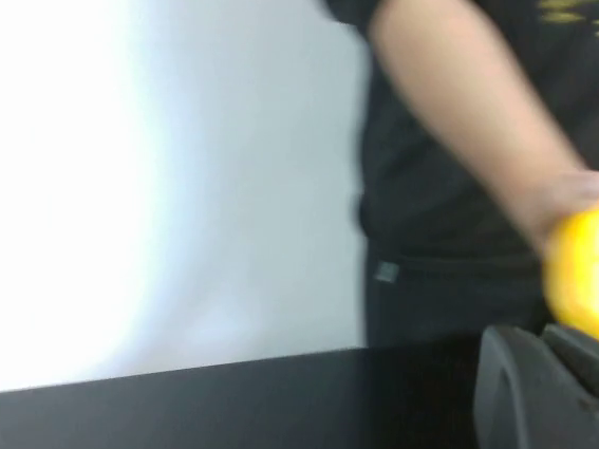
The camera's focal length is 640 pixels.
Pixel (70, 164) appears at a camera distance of 76.4 cm.
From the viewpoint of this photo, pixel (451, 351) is 63.6 cm away.
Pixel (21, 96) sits 72.9 cm from the camera.
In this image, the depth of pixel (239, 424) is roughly 52.9 cm.
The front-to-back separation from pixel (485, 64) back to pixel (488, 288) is 19.0 cm.
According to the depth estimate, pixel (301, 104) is 84.5 cm from the camera.
